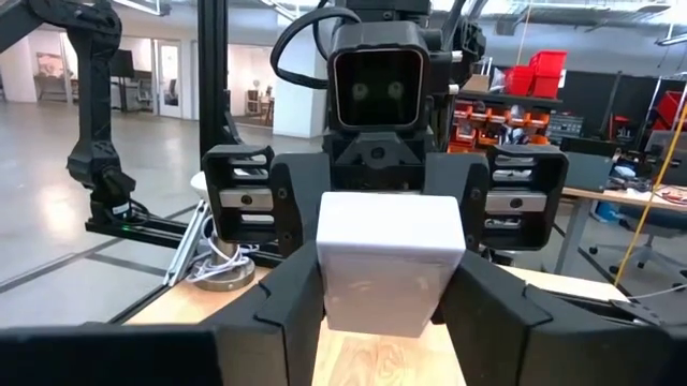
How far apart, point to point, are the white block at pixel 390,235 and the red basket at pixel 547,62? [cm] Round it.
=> About 217 cm
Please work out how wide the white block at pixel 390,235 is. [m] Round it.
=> About 0.03 m
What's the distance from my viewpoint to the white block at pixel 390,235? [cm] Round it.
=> About 8 cm
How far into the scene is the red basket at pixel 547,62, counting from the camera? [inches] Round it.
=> About 72 in
